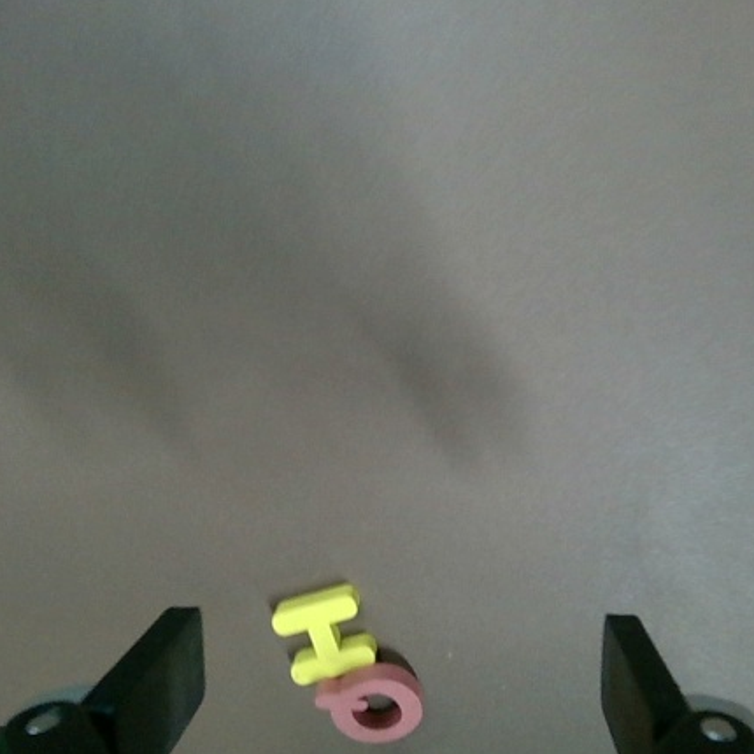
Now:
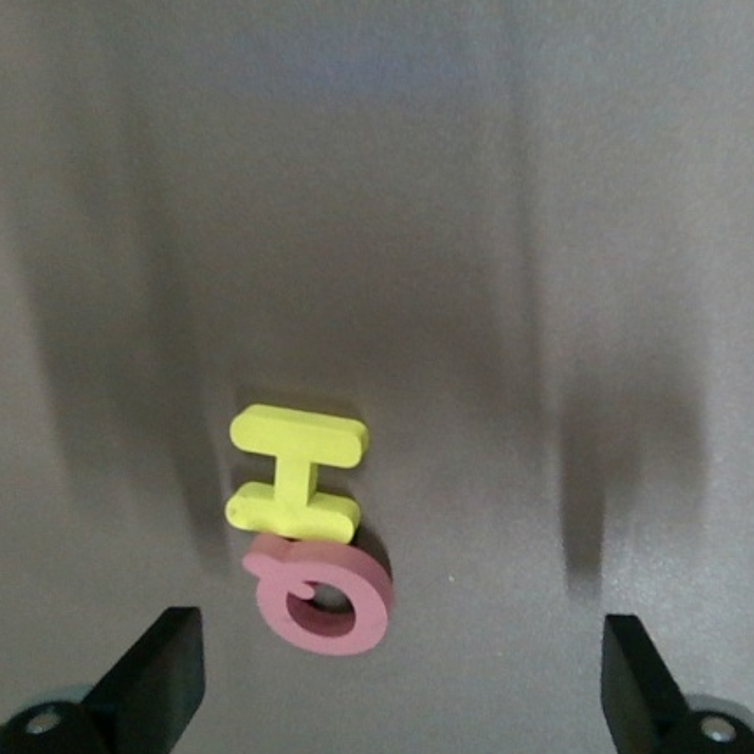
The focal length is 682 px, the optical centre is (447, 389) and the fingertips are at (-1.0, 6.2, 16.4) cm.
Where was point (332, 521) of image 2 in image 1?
[358, 653]
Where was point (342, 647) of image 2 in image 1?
[401, 730]
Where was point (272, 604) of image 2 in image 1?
[345, 722]
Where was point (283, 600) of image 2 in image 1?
[351, 717]
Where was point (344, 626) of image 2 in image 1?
[396, 717]
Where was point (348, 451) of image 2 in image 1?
[348, 607]
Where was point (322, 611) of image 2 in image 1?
[378, 713]
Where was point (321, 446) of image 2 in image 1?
[331, 611]
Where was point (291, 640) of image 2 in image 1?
[368, 741]
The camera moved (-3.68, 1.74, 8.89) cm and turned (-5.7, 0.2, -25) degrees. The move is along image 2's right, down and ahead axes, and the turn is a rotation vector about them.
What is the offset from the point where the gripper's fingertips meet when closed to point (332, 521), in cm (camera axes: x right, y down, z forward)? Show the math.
Same point in image 1: (358, 653)
Lens distortion: small
With the camera's turn undone = (358, 653) rotated by (5.7, -0.2, 25) degrees = (272, 520)
Shift in x = 272 − 332 = -60 px
Pixels from centre = 272 − 447 = -175 px
Depth = (focal length × move right − pixels from centre × move ahead) ÷ shift = (682 × (-3.68) − (-175) × 8.89) ÷ (-60) = (-2509.76 − (-1555.75)) ÷ (-60) = -954.01 ÷ (-60) = 15.9 cm
Right of the camera = (x − centre x) × depth ÷ focal length = (332 − 447) × 15.9 ÷ 682 = -2.7 cm
Down from the camera = (y − centre y) × depth ÷ focal length = (521 − 389) × 15.9 ÷ 682 = 3.1 cm
From the fingertips = (right, down, depth) − fingertips = (-2.7, 3.1, 15.9) − (-1.0, 6.2, 16.4) = (-1.7, -3.1, -0.5) cm
Between the fingers? no
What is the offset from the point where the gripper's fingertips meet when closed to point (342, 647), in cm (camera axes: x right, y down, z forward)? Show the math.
Same point in image 1: (401, 730)
Lens distortion: small
With the camera's turn undone = (401, 730) rotated by (5.7, -0.2, 25) degrees = (280, 602)
Shift in x = 280 − 342 = -62 px
Pixels from centre = 280 − 447 = -167 px
Depth = (focal length × move right − pixels from centre × move ahead) ÷ shift = (682 × (-3.68) − (-167) × 8.89) ÷ (-62) = (-2509.76 − (-1484.63)) ÷ (-62) = -1025.13 ÷ (-62) = 16.5 cm
Right of the camera = (x − centre x) × depth ÷ focal length = (342 − 447) × 16.5 ÷ 682 = -2.5 cm
Down from the camera = (y − centre y) × depth ÷ focal length = (647 − 389) × 16.5 ÷ 682 = 6.2 cm
From the fingertips = (right, down, depth) − fingertips = (-2.5, 6.2, 16.5) − (-1.0, 6.2, 16.4) = (-1.5, 0.0, 0.1) cm
Between the fingers? yes
